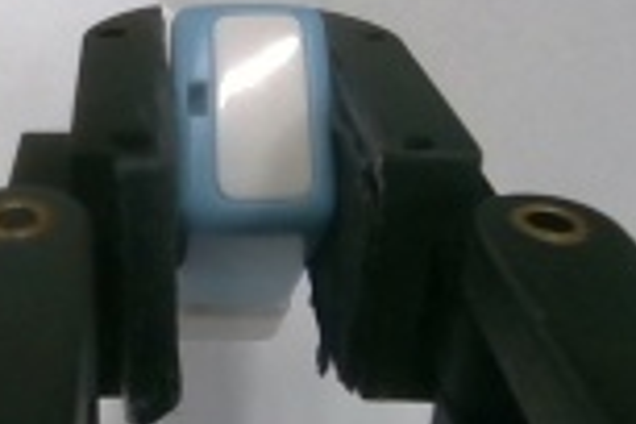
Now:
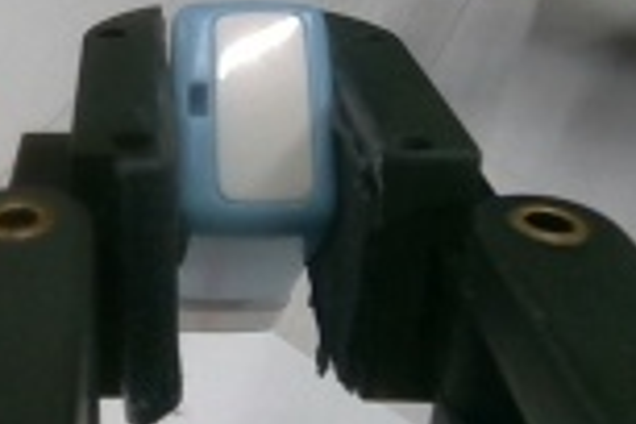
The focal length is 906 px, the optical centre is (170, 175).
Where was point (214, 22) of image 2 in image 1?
moved
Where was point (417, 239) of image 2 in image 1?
on the gripper
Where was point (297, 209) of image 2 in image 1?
moved
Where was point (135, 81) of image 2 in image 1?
on the gripper
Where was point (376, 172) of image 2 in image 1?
on the gripper
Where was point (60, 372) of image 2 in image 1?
on the gripper
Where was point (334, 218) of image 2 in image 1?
on the gripper
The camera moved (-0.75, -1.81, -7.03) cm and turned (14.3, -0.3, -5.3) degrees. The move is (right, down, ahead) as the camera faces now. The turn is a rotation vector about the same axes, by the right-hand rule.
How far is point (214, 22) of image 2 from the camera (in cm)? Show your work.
Same point in image 1: it moved, so can't triangulate
Estimated depth ~ 10.3 cm
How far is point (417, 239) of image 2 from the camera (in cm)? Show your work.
Same point in image 1: it moves with the camera, so can't triangulate
Estimated depth ~ 8.6 cm
